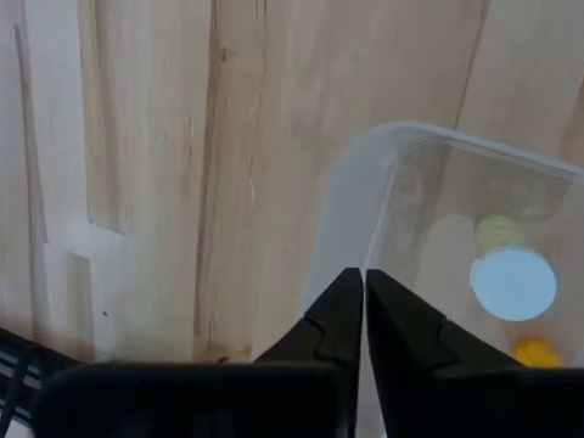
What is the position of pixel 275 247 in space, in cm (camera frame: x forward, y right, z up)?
(24.3, -0.9, -1.8)

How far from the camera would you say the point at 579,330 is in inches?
7.32

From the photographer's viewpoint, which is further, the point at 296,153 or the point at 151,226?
the point at 151,226

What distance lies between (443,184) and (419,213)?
0.065 ft

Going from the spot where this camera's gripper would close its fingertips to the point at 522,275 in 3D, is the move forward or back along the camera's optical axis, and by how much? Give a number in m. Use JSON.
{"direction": "forward", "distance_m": 0.022}

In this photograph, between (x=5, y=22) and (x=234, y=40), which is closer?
(x=234, y=40)

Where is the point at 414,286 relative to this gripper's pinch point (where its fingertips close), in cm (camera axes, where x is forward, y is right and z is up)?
(10.7, 4.7, -1.8)

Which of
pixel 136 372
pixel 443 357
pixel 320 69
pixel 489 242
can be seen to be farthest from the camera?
pixel 320 69

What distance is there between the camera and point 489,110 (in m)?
0.177

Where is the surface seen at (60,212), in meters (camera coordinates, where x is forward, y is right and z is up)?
(0.307, -0.169, 0.005)

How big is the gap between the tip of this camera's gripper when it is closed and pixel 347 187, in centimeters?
11.4

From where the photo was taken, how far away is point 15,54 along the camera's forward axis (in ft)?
0.926

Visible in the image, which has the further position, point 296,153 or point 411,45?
point 296,153

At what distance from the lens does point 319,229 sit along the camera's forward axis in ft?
0.749

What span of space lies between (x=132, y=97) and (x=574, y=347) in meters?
0.291

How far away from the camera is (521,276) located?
0.426 feet

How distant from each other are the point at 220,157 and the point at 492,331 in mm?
184

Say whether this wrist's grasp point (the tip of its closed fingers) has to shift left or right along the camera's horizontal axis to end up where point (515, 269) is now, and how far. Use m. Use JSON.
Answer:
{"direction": "right", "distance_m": 0.057}

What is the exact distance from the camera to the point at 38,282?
338mm

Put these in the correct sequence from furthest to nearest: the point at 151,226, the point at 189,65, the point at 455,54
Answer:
the point at 151,226 → the point at 189,65 → the point at 455,54

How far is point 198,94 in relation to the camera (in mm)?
235

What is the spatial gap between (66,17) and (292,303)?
0.742 feet

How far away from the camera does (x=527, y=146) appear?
174mm

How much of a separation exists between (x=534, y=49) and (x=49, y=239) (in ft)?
1.125

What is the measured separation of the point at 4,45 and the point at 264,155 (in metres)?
0.201

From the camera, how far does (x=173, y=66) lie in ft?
0.779

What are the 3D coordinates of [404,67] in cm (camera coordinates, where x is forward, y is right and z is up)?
(18.7, 5.5, 7.4)
